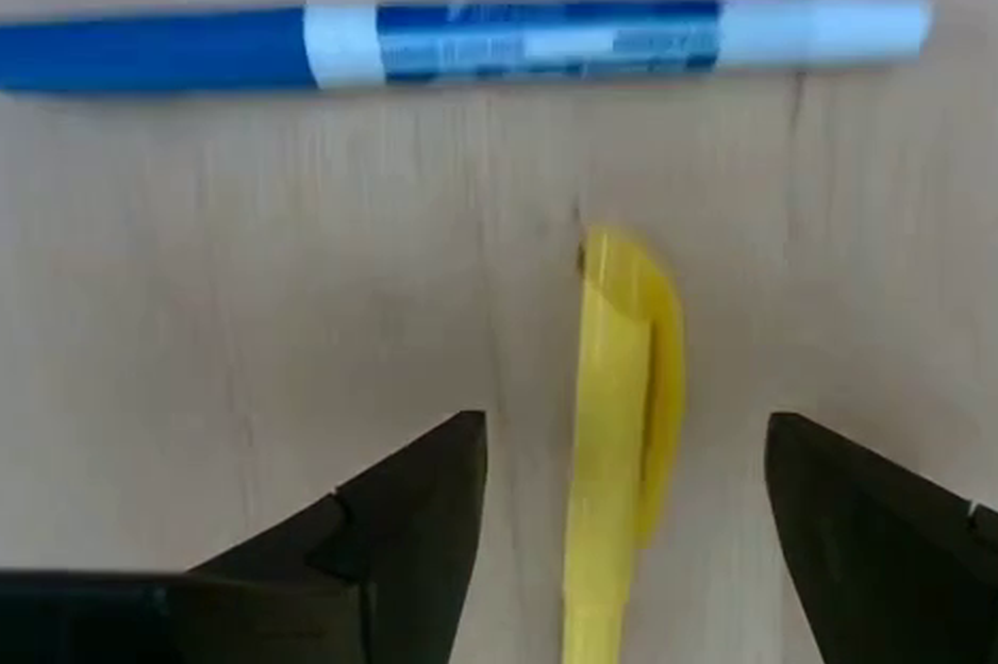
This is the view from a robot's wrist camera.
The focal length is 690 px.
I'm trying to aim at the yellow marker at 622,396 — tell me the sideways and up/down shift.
0.1 centimetres to the right; 0.9 centimetres up
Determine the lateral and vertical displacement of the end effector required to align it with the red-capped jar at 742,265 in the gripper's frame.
no red-capped jar visible
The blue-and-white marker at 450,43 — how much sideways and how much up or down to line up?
2.4 centimetres to the left; 6.0 centimetres up
